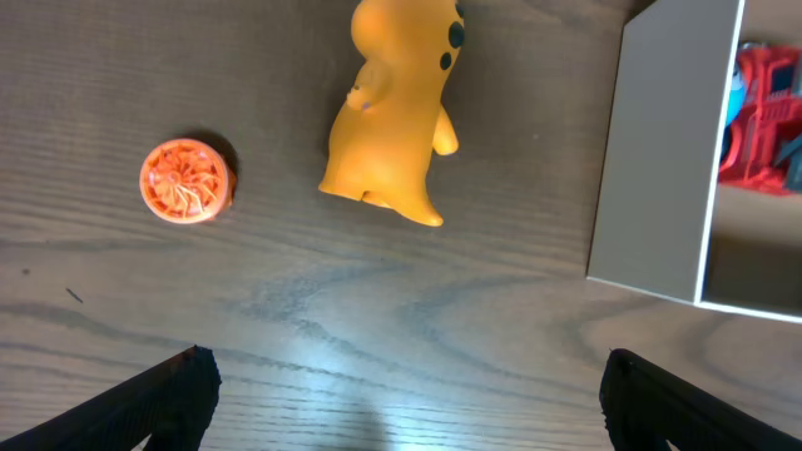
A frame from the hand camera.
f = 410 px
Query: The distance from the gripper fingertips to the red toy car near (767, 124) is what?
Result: 28.2 centimeters
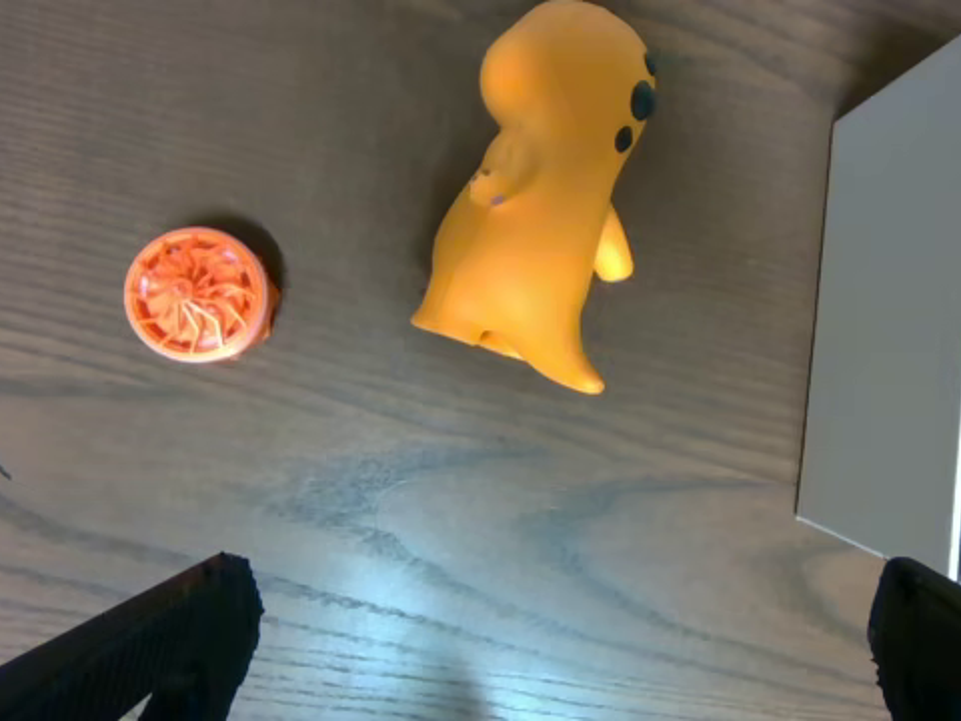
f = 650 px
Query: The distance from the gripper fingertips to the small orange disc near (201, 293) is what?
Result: 21.0 centimeters
